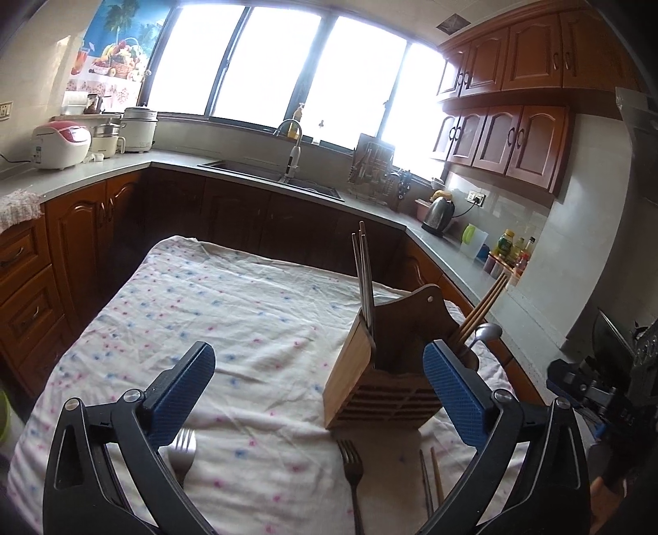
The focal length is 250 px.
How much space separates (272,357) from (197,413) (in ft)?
0.446

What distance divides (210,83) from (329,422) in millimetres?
2187

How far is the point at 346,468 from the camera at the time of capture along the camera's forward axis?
0.675ft

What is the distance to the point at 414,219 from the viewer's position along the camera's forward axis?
1593 millimetres

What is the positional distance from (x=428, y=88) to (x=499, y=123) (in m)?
0.906

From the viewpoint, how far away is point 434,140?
1578mm

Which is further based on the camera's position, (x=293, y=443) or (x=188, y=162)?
(x=188, y=162)

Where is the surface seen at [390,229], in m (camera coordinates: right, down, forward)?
(0.380, -0.210, 1.264)

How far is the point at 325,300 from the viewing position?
1.648 ft

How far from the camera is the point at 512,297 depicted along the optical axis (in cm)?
79.6

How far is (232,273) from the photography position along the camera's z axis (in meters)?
0.486

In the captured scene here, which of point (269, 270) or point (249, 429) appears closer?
point (249, 429)

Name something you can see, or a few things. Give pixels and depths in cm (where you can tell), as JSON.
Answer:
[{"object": "floral cloth", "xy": [247, 312], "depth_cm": 40.4}, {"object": "wooden utensil holder", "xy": [385, 370]}, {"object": "spoon", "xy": [487, 331], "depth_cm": 24.3}]

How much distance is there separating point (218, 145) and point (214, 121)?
0.898 ft

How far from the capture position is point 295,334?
15.40 inches

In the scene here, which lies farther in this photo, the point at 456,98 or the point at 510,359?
the point at 456,98

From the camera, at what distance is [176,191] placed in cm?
113.0

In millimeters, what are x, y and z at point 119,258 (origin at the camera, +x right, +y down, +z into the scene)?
(-1010, -59, 1015)
